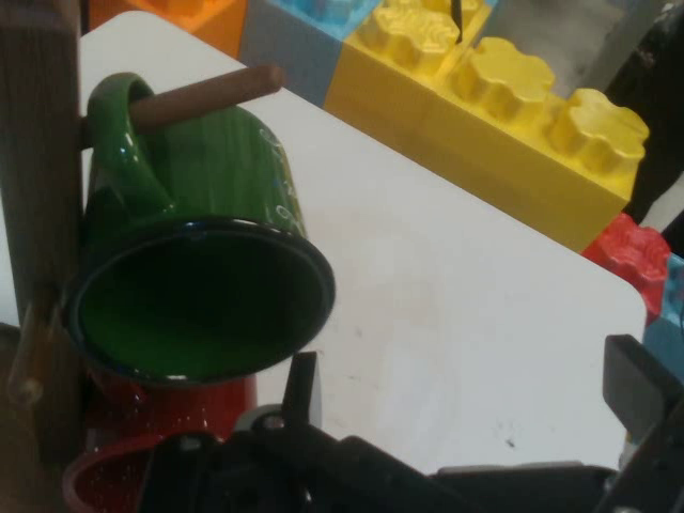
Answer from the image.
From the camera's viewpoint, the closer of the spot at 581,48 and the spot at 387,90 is the spot at 387,90.
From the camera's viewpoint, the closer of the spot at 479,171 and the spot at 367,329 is the spot at 367,329.
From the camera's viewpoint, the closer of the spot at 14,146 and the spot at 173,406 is the spot at 14,146.
